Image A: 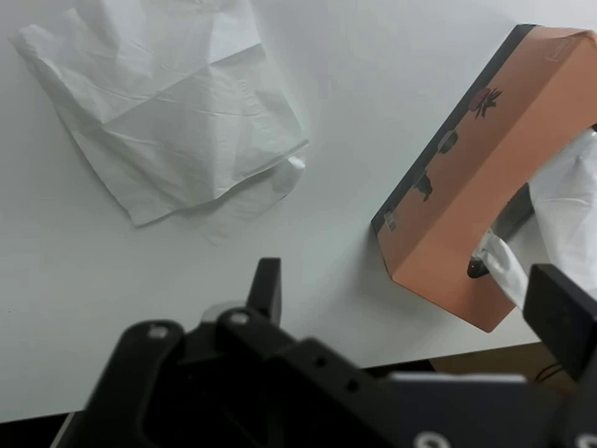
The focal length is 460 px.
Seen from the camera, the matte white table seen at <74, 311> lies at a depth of 55.6 cm.
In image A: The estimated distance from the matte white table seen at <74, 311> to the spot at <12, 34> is 30.5 cm.
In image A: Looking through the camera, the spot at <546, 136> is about 33.4 cm away.
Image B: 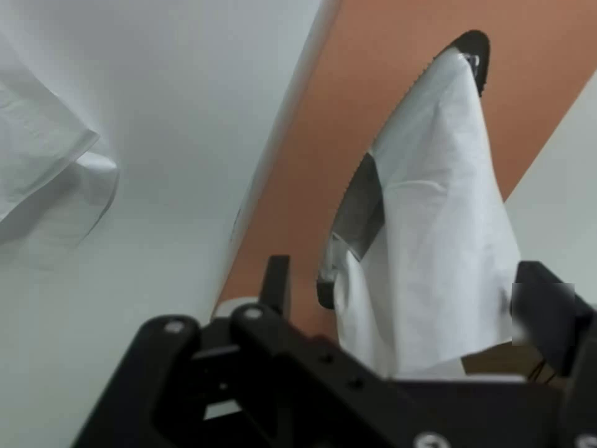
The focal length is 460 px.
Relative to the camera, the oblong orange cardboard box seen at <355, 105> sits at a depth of 20.2 cm.
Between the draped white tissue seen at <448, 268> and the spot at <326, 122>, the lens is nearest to the draped white tissue seen at <448, 268>.
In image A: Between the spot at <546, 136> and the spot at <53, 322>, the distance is 56.3 cm.
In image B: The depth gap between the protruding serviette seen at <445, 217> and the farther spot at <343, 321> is 4.0 cm.
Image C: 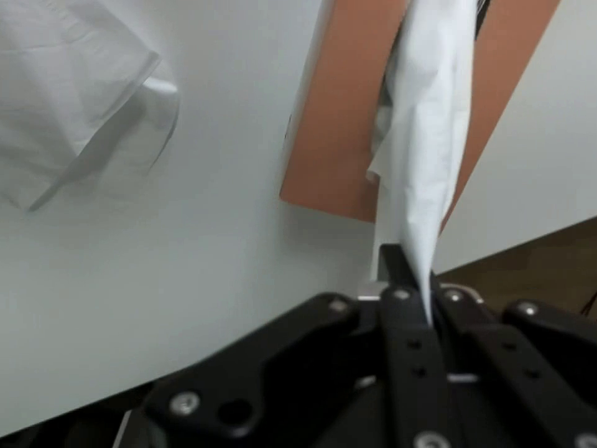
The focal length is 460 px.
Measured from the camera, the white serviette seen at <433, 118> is 15.1 cm away.
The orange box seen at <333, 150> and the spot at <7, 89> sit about 26.2 cm from each other.
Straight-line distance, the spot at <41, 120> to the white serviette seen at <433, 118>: 33.4 cm.
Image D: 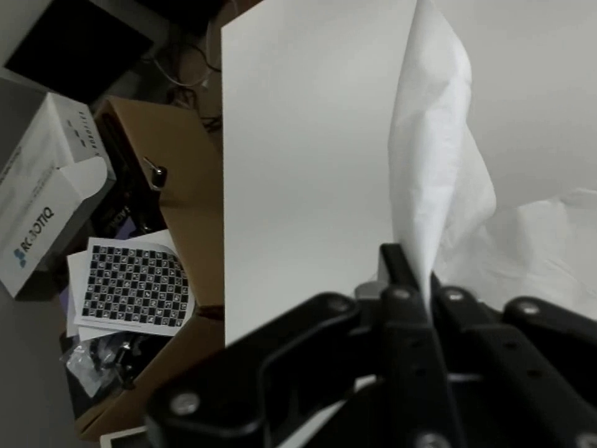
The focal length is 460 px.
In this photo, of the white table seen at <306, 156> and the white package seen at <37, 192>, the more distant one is the white package.
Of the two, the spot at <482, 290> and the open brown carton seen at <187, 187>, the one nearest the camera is the spot at <482, 290>.
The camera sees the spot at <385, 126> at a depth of 43.2 cm.
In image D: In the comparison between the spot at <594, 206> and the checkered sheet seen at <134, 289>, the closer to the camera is the spot at <594, 206>.
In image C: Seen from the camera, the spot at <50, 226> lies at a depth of 45.9 cm.
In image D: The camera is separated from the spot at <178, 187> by 120.3 cm.
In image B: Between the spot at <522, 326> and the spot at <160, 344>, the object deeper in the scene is the spot at <522, 326>.
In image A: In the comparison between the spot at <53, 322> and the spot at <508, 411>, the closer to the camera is the spot at <508, 411>.
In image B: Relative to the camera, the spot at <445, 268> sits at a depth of 16.1 cm.
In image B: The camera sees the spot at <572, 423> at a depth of 7.2 cm.
